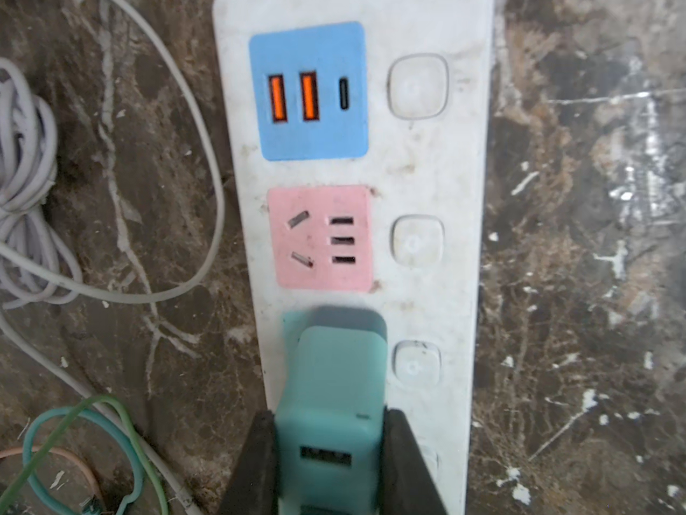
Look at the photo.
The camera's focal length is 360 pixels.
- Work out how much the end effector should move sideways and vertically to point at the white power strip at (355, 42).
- Right: 7 millimeters / up: 85 millimeters
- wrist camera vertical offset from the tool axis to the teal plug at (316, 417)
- Up: 17 millimeters
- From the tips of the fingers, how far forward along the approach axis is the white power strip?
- 44 millimeters
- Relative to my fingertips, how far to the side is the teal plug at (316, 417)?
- Left: 3 millimeters
